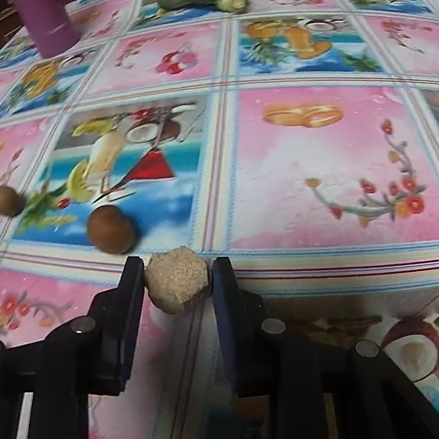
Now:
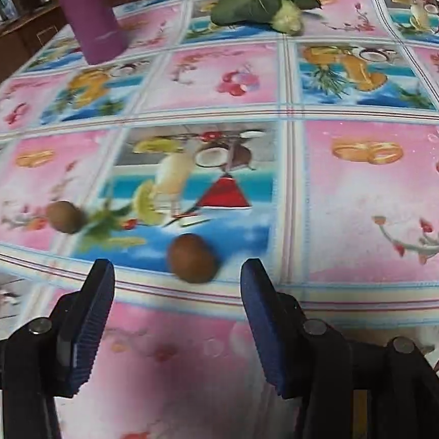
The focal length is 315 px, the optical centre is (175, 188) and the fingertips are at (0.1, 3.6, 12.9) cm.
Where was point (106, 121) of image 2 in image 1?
[51, 109]
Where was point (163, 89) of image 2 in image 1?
[105, 75]
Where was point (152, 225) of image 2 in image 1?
[83, 202]
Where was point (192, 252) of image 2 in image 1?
[108, 223]
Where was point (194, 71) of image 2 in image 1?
[137, 55]
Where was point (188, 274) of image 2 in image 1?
[105, 245]
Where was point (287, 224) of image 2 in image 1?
[211, 191]
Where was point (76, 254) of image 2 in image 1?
[15, 236]
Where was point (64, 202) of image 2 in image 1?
[4, 188]
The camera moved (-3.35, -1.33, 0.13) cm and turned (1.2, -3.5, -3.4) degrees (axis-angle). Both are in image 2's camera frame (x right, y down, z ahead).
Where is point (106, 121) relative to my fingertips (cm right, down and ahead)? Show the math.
Match in image 1: (51, 109)
Lens distortion: too large to triangulate
Depth by eye ≈ 29.3 cm
Right of the camera ≈ -6.7 cm
Down from the camera ≈ -6.5 cm
Offset = (right, down, depth) − fingertips = (-6.7, -6.5, 29.3) − (0.1, 3.6, 12.9) = (-6.8, -10.1, 16.4) cm
Would closing now pinch that exact spot? no
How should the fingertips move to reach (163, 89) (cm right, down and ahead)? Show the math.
Match in image 1: (105, 75)
Lens distortion: too large to triangulate
Depth by eye ≈ 30.3 cm
Right of the camera ≈ -1.3 cm
Down from the camera ≈ -9.9 cm
Offset = (right, down, depth) − fingertips = (-1.3, -9.9, 30.3) − (0.1, 3.6, 12.9) = (-1.4, -13.5, 17.4) cm
Would closing now pinch that exact spot? no
